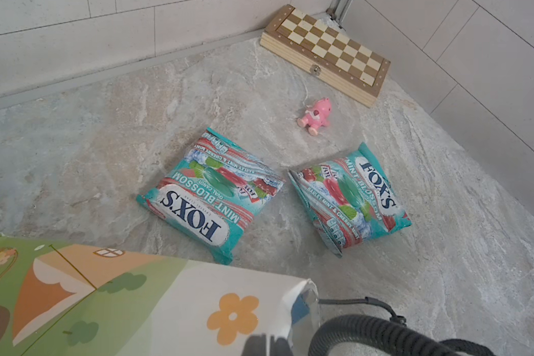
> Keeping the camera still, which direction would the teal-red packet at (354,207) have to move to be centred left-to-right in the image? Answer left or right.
Left
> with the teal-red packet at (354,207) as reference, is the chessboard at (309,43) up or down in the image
Up
